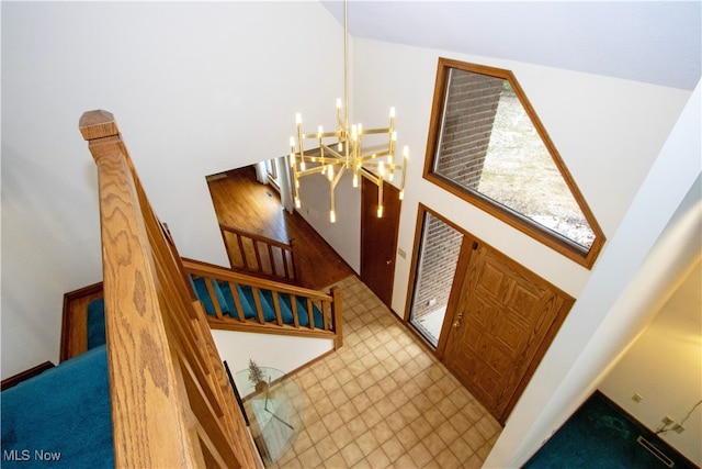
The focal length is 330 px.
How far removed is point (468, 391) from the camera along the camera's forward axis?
147 inches

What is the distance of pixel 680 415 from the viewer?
317 cm

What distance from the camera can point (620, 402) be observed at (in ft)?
11.8

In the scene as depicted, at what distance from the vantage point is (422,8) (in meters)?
2.32

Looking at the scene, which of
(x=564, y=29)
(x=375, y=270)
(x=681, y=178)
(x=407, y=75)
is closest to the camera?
(x=681, y=178)

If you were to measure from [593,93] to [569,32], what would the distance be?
0.38 m

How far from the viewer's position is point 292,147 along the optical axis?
2049mm

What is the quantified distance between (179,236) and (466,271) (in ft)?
9.60

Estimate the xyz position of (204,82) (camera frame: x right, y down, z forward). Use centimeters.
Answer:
(-130, -134, 295)

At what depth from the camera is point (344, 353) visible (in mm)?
4164

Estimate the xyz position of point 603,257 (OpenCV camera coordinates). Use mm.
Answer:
(959, 87, 1264)

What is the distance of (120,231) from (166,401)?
458 mm

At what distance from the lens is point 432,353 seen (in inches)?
163

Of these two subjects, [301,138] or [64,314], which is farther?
[64,314]

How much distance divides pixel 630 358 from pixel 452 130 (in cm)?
296

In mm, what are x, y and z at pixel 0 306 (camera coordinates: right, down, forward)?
(-1954, 404, 1856)

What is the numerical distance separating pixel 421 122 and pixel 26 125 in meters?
3.10

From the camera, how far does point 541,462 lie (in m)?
3.20

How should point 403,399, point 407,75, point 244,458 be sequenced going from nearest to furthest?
point 244,458
point 407,75
point 403,399

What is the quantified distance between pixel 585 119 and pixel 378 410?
127 inches

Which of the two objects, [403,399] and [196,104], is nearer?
[196,104]

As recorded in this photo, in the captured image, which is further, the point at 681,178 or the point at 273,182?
the point at 273,182

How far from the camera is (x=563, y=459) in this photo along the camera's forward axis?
3.23 m
